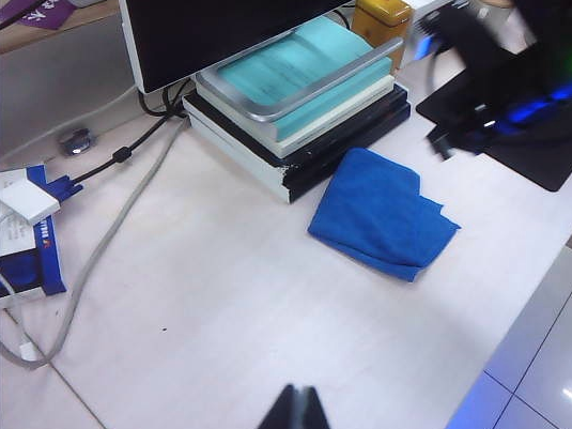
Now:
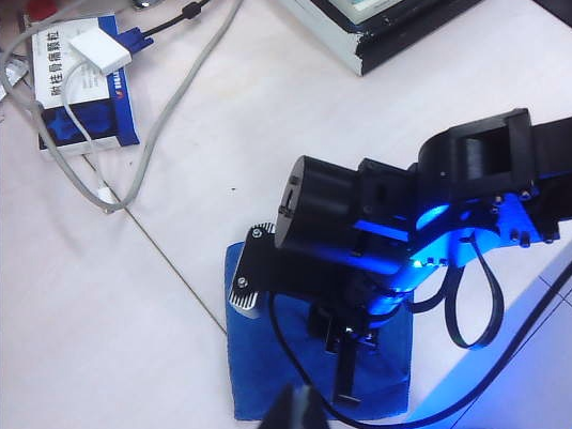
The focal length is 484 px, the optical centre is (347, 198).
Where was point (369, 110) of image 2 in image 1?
[299, 236]
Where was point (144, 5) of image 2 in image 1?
[75, 152]
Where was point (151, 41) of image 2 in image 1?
[80, 187]
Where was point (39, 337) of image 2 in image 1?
out of view
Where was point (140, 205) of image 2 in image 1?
[65, 358]
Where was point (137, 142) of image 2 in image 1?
[63, 290]
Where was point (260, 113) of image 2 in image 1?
[192, 248]
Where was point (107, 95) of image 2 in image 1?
[33, 245]
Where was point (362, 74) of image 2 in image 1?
[291, 202]
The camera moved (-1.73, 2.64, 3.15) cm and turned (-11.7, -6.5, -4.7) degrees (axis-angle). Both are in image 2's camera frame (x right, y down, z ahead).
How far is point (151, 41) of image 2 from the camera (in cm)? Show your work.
Match in image 1: (80, 187)
Lens distortion: small
Without the rotation = (80, 187) rotated by (11.7, 6.5, 4.7) degrees = (147, 70)
Shift in y = 70 - 41 = 29 px
Pixels from centre = 70 - 198 = -128 px
Depth = (focal length · move down - pixels from centre · move ahead) / shift = (484 · 2.64 - (-128) · 3.15) / 29 = (1277.76 - (-403.2)) / 29 = 1680.96 / 29 = 58.0 cm
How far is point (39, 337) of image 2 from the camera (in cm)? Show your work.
Match in image 1: out of view, so can't triangulate
Depth by eye ≈ 44.6 cm
